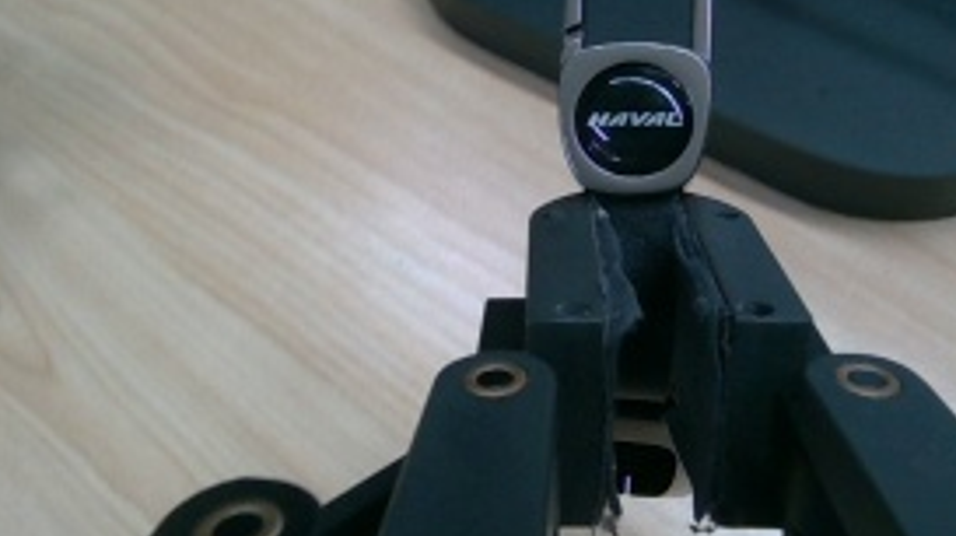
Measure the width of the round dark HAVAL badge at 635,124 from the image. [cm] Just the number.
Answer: 1.6
